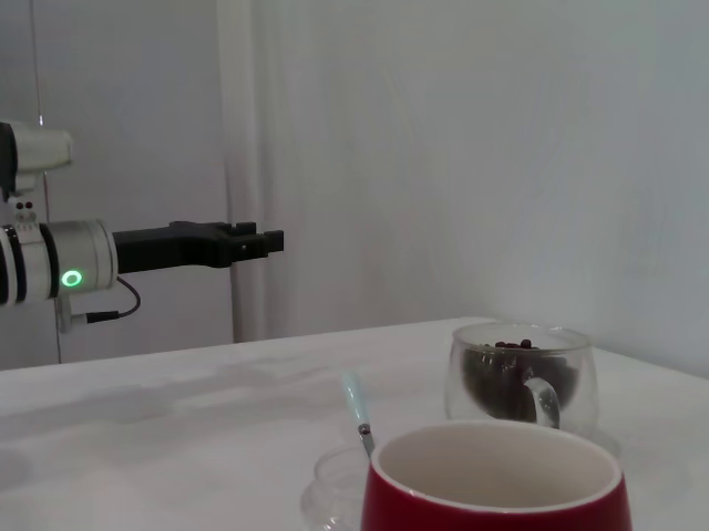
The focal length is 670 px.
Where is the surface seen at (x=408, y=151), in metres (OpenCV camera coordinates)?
(0.065, -0.164, 0.943)

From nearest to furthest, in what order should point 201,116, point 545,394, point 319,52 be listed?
point 545,394
point 319,52
point 201,116

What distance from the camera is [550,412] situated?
36.3 centimetres

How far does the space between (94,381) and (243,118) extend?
100.7cm

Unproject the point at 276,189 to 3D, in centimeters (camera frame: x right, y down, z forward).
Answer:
(-17.6, -15.9, 137.6)

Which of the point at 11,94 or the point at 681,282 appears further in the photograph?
the point at 11,94

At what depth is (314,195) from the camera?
1.221 m

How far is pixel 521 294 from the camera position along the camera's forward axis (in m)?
0.764

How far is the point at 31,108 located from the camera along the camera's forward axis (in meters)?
1.250

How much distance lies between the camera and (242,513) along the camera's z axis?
361 millimetres

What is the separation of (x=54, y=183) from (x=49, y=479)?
0.995 m

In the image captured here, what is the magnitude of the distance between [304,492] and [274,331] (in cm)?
108.3

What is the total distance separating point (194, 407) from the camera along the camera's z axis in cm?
52.2

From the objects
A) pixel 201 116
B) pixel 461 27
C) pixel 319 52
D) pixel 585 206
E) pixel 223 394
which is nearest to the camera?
pixel 223 394

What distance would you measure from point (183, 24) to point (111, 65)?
0.182 m

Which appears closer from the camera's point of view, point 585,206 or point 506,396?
point 506,396

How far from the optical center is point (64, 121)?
1.284 metres

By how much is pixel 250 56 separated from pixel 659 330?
3.526 feet

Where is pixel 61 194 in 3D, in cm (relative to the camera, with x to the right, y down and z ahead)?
(-57.1, -13.9, 128.6)

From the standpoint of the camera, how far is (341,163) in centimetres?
112.0

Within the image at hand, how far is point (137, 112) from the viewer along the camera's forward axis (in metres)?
1.368

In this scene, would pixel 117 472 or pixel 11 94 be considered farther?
pixel 11 94

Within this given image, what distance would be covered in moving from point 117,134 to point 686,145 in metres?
1.099
